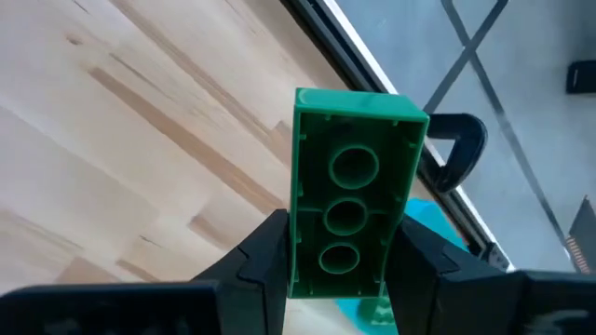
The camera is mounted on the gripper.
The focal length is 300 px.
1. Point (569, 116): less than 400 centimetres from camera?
Yes
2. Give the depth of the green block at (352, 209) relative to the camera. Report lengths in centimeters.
9.4 centimetres
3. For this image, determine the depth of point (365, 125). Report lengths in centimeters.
8.1 centimetres
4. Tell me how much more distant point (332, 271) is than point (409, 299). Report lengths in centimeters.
2.6 centimetres
